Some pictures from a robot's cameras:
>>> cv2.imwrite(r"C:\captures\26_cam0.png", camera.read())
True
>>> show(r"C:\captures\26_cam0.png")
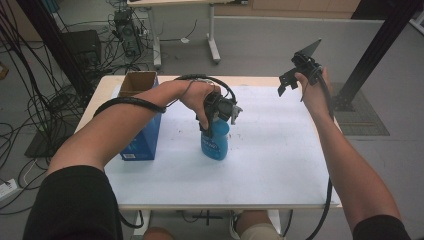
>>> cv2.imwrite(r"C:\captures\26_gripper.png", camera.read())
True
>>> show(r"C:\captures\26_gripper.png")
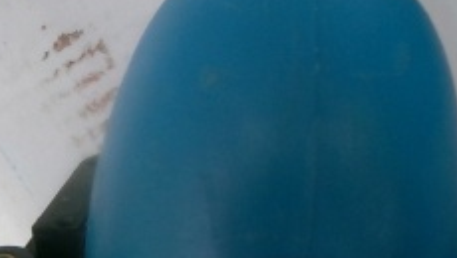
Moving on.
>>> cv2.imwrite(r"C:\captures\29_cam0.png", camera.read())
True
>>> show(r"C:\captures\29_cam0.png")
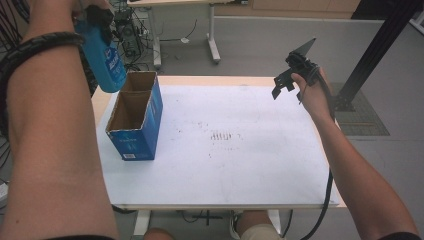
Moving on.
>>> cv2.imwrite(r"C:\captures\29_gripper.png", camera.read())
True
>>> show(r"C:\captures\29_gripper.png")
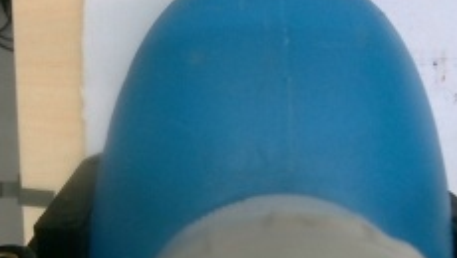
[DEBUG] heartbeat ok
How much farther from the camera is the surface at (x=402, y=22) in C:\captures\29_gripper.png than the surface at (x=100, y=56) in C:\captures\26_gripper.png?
24.9 centimeters

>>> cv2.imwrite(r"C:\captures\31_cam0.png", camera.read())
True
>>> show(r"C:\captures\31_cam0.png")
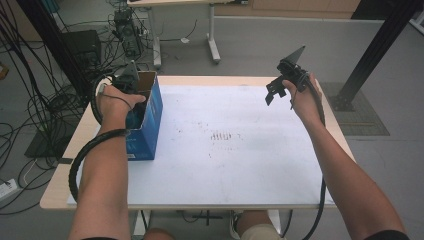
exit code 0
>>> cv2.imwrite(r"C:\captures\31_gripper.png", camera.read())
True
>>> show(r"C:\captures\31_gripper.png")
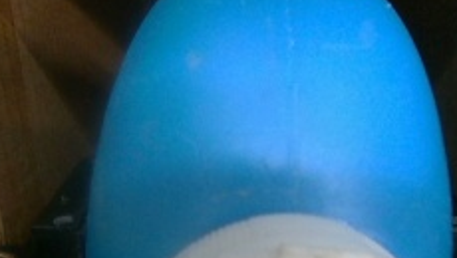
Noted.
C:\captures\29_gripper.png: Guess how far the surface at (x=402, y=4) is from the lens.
approx. 45.4 centimeters

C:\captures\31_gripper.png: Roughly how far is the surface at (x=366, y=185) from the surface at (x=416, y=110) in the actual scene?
approx. 1.7 centimeters

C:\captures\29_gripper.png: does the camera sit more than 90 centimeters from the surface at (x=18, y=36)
no

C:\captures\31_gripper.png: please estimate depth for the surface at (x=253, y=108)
approx. 6.9 centimeters

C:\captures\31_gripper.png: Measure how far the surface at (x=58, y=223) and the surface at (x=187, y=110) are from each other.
approx. 3.3 centimeters

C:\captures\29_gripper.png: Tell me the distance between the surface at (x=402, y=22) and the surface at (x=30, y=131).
approx. 42.0 centimeters

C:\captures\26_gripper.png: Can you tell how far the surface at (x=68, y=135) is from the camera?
approx. 21.4 centimeters

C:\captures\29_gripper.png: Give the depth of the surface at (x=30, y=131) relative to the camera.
approx. 48.2 centimeters

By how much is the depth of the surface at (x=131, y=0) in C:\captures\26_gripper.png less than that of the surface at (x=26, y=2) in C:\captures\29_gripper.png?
27.1 centimeters

